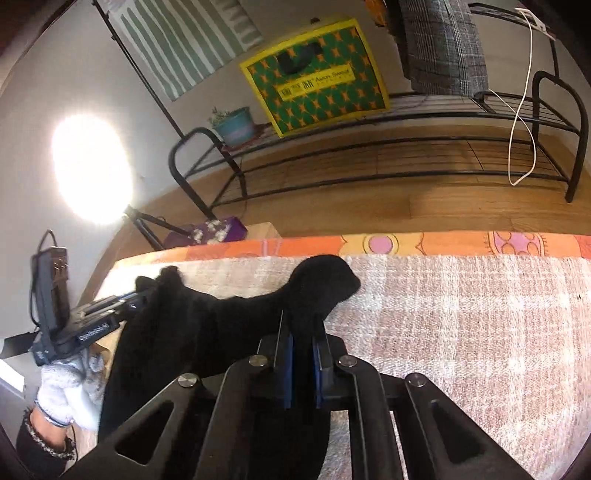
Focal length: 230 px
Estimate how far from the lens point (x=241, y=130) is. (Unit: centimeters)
71.3
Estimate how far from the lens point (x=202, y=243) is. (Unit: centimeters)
57.6
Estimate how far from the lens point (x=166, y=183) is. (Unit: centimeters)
162.0
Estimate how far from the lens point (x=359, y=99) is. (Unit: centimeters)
47.4
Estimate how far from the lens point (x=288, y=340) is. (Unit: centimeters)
9.2
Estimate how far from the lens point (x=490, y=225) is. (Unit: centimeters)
44.7
